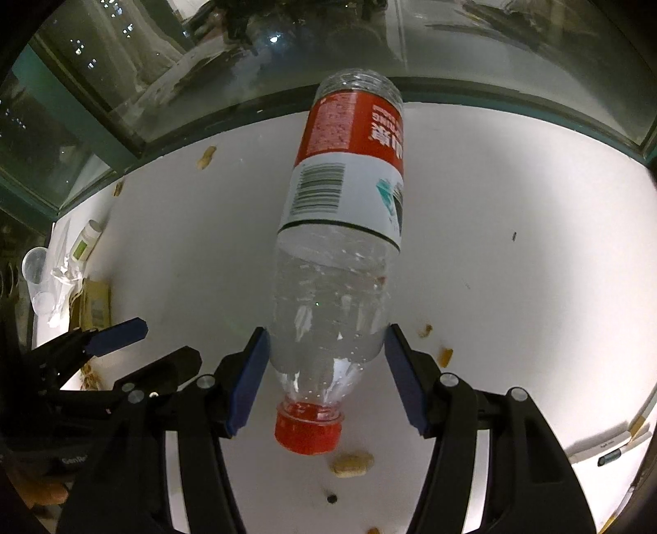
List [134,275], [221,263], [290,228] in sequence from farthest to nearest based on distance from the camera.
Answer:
[134,275], [221,263], [290,228]

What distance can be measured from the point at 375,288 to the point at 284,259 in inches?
1.54

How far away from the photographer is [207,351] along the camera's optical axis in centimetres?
15.6

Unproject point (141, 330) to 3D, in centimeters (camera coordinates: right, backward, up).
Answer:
(-15.6, -16.7, -5.0)

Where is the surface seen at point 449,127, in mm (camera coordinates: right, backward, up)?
(104, -167, 122)

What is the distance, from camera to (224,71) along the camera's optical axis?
17.9 cm

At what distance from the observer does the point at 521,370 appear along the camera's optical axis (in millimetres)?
106

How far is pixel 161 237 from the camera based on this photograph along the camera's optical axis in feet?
0.668

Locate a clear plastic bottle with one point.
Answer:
[340,229]

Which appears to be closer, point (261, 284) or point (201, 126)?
point (261, 284)

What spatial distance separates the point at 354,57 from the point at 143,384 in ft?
0.945

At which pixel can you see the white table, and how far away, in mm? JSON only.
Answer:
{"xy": [513, 205], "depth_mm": 136}

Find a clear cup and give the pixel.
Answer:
(34, 263)

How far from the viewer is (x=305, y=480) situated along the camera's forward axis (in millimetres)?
115

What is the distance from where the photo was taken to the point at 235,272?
16.9cm

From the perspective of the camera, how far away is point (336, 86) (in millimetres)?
125

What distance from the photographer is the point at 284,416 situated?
3.97 inches

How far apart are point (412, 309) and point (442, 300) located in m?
0.019

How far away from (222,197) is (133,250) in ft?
0.417
